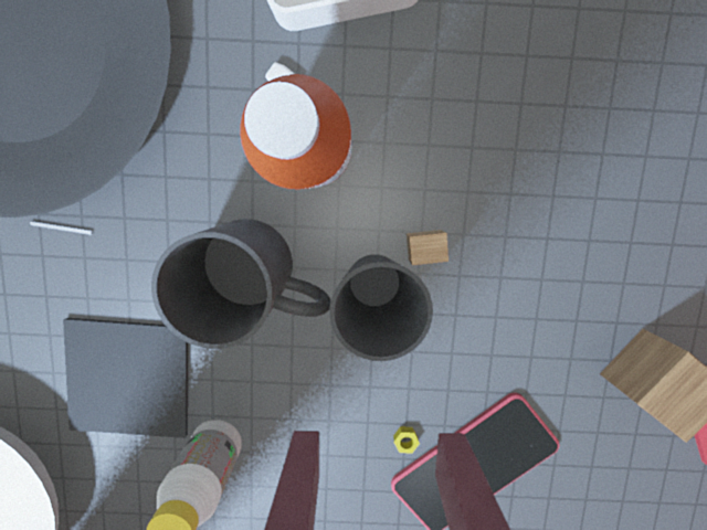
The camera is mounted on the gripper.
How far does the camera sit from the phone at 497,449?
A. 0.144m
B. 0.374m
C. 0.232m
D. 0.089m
B.
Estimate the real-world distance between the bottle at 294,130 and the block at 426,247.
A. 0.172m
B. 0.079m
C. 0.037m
A.
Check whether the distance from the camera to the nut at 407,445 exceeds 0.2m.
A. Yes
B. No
A.
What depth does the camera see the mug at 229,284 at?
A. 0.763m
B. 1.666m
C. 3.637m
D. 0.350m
D.
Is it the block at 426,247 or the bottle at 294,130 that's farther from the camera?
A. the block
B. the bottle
A.
